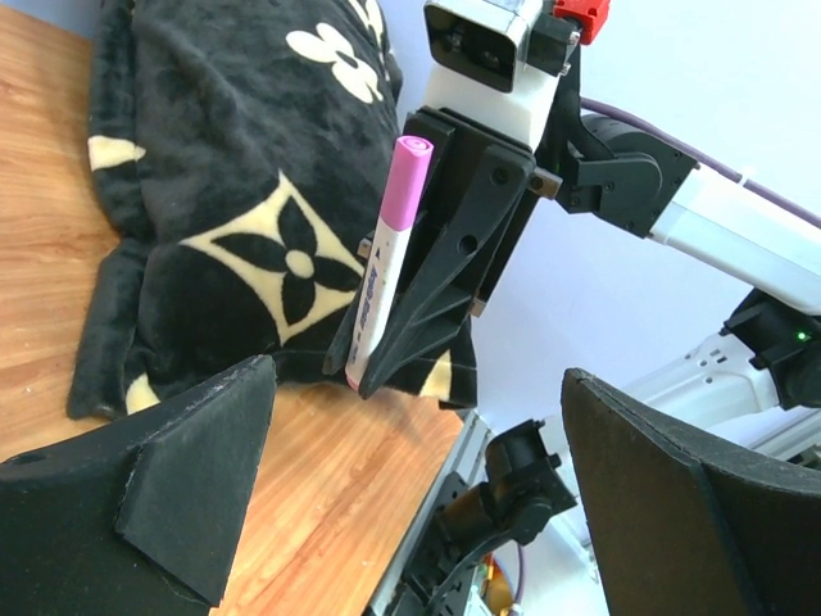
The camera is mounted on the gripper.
How far does the pink-purple cap near (x=412, y=150) extend at its longest in mm? Answer: Around 32 mm.
How wide must the gripper open to fit around the pink-purple cap near (x=412, y=150) in mm? Answer: Around 12 mm.
